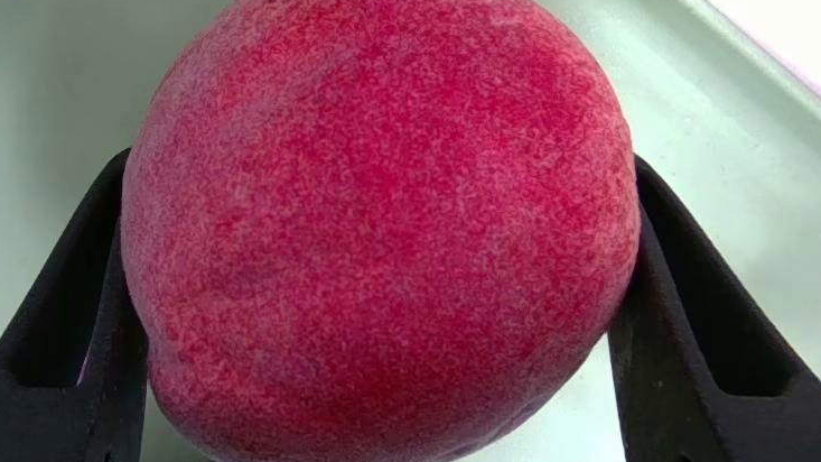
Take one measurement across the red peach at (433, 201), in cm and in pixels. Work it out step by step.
Real span ≈ 6.4 cm
Edge pixels: (126, 272), (633, 156)
Span in pixels = √((633 - 126)² + (272 - 156)²) = 520 px
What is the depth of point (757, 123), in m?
0.150
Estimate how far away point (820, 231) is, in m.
0.157
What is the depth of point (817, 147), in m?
0.150
